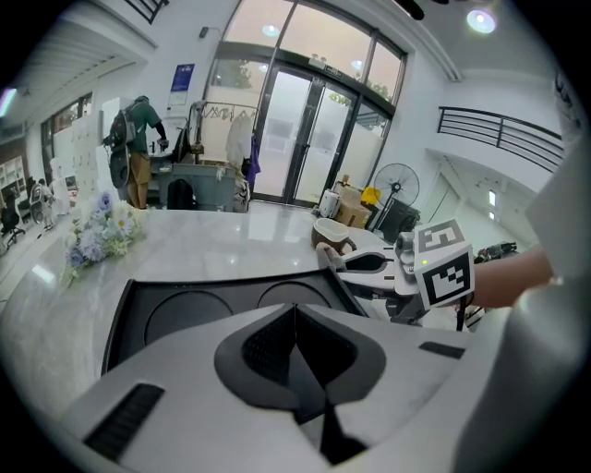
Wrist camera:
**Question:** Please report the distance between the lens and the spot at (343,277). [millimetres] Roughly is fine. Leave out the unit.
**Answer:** 187

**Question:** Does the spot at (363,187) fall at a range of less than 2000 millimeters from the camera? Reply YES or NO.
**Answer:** NO

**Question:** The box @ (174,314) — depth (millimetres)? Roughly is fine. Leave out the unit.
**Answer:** 91

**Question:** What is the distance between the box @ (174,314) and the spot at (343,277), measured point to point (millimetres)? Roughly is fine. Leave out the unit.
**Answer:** 200

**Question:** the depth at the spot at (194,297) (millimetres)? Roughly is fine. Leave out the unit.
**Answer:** 111

